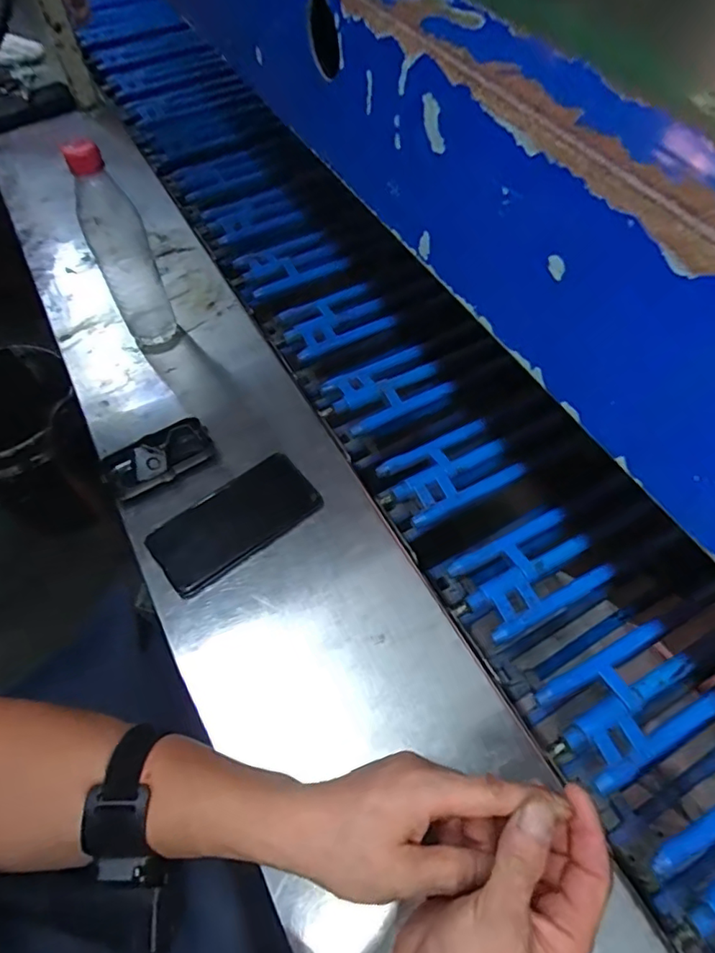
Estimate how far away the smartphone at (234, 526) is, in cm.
53.7
